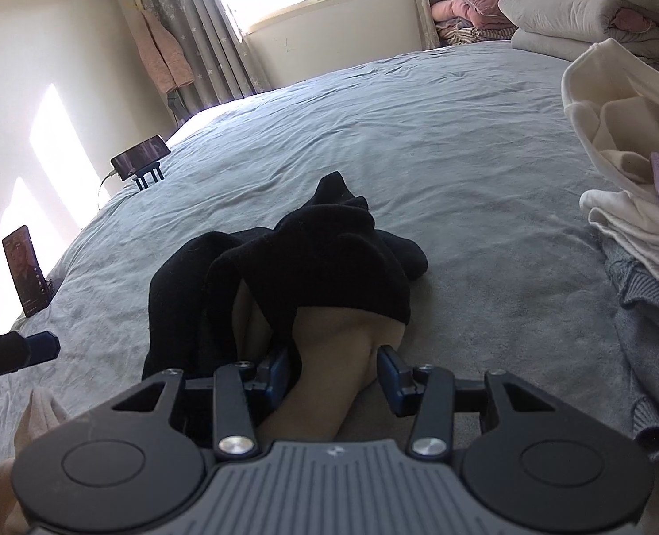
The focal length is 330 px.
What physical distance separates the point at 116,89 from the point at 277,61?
118.5cm

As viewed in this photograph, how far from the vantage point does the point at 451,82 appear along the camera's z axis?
25.19 inches

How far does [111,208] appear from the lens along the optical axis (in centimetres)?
70.1

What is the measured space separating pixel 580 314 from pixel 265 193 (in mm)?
384

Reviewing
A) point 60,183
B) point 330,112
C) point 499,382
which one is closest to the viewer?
point 499,382

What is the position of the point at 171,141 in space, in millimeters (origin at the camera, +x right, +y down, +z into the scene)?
(-641, -510, 1155)

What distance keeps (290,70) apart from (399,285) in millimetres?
2498

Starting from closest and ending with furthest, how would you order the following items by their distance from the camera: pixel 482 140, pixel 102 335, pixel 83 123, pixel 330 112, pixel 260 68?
pixel 102 335 < pixel 482 140 < pixel 330 112 < pixel 83 123 < pixel 260 68

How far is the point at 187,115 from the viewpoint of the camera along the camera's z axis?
85.31 inches

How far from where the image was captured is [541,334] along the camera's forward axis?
158mm

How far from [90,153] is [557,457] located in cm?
204.0

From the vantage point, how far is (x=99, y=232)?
579 mm

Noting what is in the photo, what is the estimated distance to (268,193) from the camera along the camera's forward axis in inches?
16.70

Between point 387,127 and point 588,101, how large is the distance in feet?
1.226

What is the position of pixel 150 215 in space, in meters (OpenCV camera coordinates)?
(-0.327, -0.095, 0.535)

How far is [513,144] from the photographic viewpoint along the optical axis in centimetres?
33.8

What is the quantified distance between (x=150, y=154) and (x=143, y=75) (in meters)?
1.931

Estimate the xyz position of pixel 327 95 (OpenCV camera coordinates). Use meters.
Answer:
(-0.007, -0.497, 0.863)

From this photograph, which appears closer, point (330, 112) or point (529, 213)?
point (529, 213)

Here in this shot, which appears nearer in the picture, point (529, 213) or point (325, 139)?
point (529, 213)

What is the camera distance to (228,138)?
0.821 m

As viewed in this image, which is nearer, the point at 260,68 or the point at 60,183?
the point at 60,183

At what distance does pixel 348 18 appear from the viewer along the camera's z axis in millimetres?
1896
